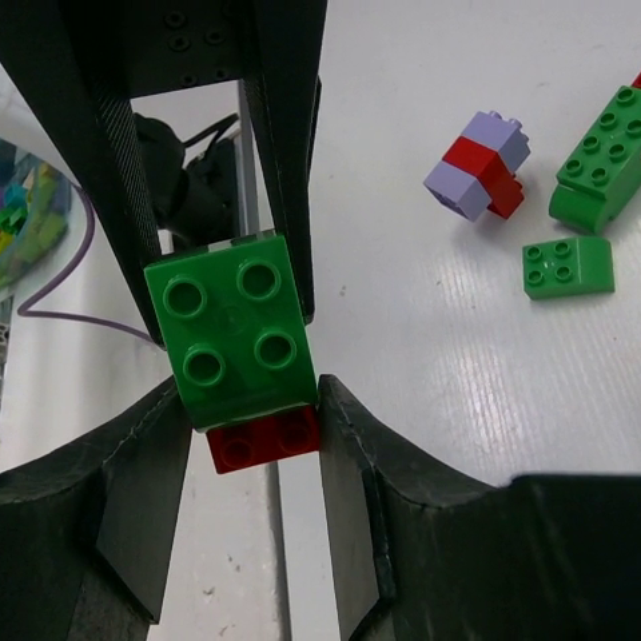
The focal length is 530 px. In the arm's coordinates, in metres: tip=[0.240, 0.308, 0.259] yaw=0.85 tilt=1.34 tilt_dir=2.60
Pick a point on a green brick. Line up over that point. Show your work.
Green brick: at (233, 338)
Going straight down, the gripper lands at: (254, 382)
Error right in the picture ≈ 0.015 m (measured parallel to the ground, though from here the point appears left of the landing spot)
Error up in the picture ≈ 0.003 m
Picture right, in the arm's axes = (cos(yaw), sin(yaw)) = (cos(0.85), sin(0.85)) = (0.660, 0.751)
Picture up, in the arm's axes = (-sin(yaw), cos(yaw)) = (-0.751, 0.660)
Move = error right × picture right + error up × picture up = 0.015 × (0.660, 0.751) + 0.003 × (-0.751, 0.660) = (0.008, 0.013) m
New position = tip + move = (0.240, 0.308) + (0.008, 0.013) = (0.248, 0.321) m
Length of the move = √(0.008² + 0.013²) = 0.015 m
Lined up to begin with (within 0.02 m)? 0.015 < 0.02, so yes
